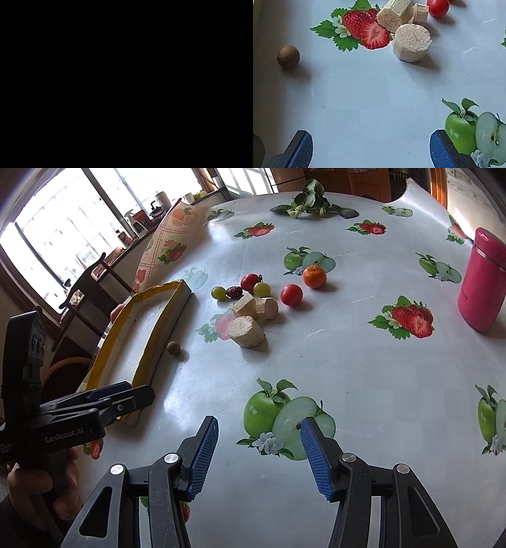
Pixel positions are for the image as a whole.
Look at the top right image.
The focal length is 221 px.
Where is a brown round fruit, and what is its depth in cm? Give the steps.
Location: (288, 56)
Opposite edges: (280, 47), (295, 66)
Size in the image = √((295 − 280)² + (66 − 47)²) = 24 px
Real size ≈ 2.1 cm
Depth = focal length × real size / size in the image = 221 × 2.1 / 24 = 19.3 cm
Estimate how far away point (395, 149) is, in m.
0.183
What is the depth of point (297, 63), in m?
0.203
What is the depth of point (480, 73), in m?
0.241
